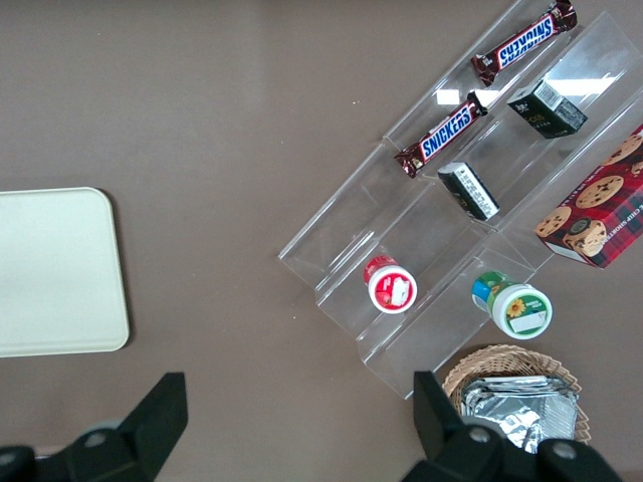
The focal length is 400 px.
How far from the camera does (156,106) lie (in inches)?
22.44

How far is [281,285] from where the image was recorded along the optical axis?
23.97 inches

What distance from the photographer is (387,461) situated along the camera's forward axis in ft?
2.149

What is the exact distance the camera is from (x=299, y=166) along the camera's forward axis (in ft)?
1.907

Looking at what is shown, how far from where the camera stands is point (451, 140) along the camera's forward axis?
500 millimetres

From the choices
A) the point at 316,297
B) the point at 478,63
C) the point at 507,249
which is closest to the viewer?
the point at 478,63

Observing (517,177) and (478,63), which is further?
(517,177)

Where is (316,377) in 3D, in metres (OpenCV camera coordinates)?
(-0.017, 0.221, 0.631)

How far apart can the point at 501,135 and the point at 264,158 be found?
33.9cm

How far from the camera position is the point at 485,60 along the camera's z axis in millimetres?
494

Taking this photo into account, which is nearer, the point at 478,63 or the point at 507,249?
the point at 478,63

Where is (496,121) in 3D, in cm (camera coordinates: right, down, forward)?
(23.5, -16.3, 55.6)

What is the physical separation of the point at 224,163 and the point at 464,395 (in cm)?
49.3

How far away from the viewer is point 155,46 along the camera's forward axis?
1.826 feet

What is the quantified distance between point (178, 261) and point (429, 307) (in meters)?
0.375

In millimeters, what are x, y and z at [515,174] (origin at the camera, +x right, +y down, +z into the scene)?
(270, -92, 574)

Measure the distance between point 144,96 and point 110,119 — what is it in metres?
0.060

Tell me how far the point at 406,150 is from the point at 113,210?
432 millimetres

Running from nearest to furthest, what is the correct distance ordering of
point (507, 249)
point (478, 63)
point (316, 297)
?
point (478, 63) → point (507, 249) → point (316, 297)

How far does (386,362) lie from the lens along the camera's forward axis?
0.558 meters

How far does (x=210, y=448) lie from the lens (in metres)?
0.653

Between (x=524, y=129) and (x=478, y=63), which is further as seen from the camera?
(x=524, y=129)

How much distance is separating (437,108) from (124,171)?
1.510ft
